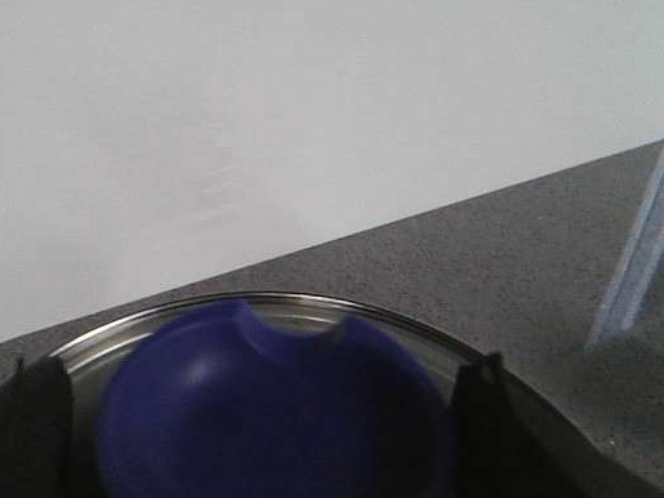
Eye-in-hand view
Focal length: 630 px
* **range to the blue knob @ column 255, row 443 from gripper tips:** 7 mm
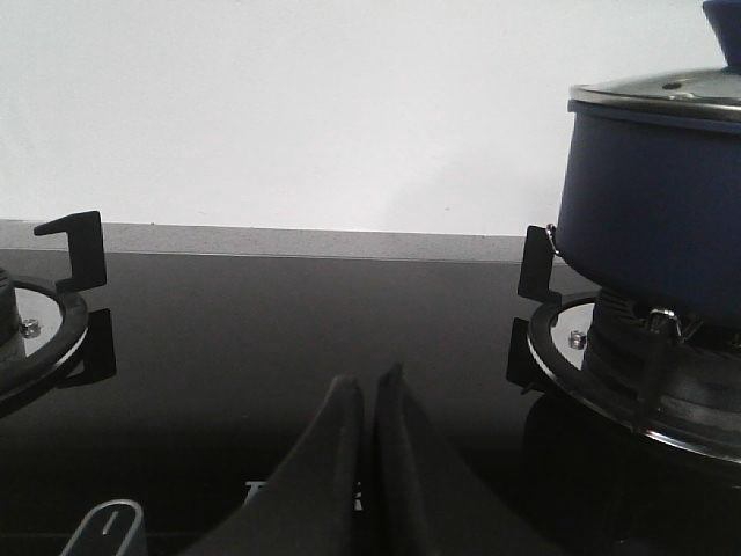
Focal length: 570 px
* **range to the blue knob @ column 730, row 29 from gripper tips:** 264 mm
